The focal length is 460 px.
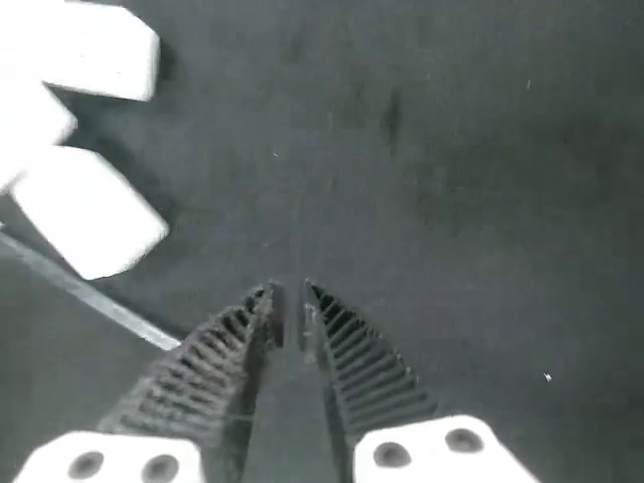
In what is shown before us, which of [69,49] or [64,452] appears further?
[69,49]

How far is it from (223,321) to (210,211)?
9.5cm

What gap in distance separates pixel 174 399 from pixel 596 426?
20.5 cm

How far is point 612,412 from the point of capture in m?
0.208

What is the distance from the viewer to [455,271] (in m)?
0.201

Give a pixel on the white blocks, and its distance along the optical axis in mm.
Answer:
(85, 207), 185 mm

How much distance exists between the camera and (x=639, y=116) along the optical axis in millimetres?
192

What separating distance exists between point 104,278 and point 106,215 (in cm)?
3.4

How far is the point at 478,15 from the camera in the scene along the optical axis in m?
0.188

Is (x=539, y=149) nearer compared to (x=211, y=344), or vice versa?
(x=211, y=344)

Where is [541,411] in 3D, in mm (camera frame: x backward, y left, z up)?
(-209, -103, -80)

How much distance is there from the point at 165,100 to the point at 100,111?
0.093ft

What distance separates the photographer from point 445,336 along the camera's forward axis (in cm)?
20.4

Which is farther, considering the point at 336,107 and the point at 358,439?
the point at 336,107

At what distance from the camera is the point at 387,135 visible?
0.636 feet

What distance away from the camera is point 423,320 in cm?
20.3

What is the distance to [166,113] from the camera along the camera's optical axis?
194 mm

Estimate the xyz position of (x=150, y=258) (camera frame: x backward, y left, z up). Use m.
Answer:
(-0.201, 0.073, -0.010)
